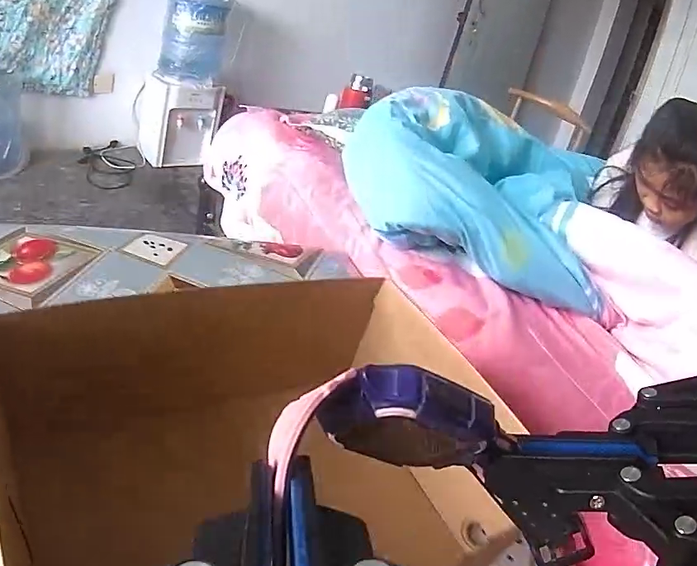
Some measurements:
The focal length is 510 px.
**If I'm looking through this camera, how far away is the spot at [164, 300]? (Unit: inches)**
12.7

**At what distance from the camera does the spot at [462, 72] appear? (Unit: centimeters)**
255.3

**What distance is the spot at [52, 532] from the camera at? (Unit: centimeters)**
24.5

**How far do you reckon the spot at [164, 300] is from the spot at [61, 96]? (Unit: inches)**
74.0

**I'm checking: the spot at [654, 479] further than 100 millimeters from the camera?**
yes

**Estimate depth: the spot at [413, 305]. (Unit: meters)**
0.379

